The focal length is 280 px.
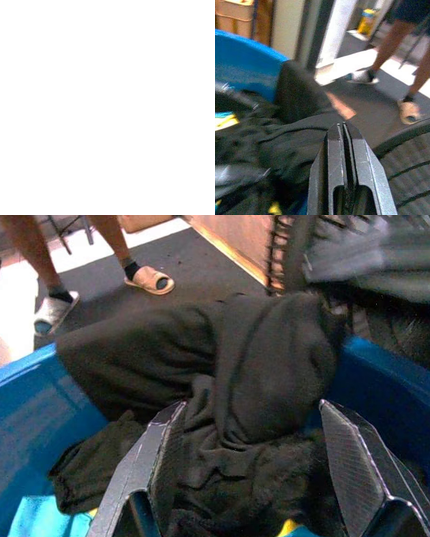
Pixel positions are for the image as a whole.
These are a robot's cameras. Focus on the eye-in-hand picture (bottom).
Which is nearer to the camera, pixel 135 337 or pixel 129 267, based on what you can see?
pixel 135 337

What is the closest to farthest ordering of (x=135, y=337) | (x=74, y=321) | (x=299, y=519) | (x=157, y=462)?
(x=157, y=462)
(x=299, y=519)
(x=135, y=337)
(x=74, y=321)

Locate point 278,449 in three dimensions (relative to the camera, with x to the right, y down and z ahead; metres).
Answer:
(0.033, 0.038, 0.144)

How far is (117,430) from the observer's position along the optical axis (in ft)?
0.666

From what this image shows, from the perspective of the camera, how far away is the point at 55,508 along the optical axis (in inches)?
7.83

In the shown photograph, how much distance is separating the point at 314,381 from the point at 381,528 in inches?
2.87

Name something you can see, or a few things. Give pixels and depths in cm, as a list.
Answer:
- black garment [236, 356]: 15.6 cm

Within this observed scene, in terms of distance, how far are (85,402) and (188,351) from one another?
82 mm

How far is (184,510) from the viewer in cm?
15.6

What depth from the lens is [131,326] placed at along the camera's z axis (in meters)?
0.172

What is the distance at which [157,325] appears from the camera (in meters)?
0.171

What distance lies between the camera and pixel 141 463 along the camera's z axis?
3.00 inches

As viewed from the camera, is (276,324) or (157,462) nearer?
(157,462)

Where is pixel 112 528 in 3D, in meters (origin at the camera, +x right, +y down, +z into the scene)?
(-0.023, 0.034, 0.061)

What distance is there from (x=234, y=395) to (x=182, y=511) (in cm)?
7.1

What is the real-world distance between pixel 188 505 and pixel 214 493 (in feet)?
0.054

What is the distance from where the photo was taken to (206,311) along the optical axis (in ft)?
0.553

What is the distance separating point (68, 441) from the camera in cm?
20.0
